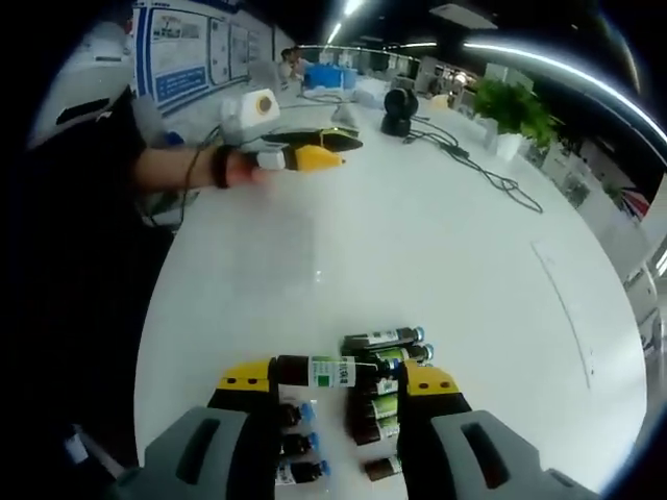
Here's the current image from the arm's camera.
Between the spot at pixel <504, 116> and the spot at pixel <501, 385>, the one lying at greater depth is the spot at pixel <504, 116>.
Checking the spot at pixel <420, 249> against the spot at pixel <279, 99>, the farther from the camera turns out to be the spot at pixel <279, 99>.
Of the two, the spot at pixel <290, 393> and the spot at pixel <224, 169>, the one nearest the camera is the spot at pixel <290, 393>.
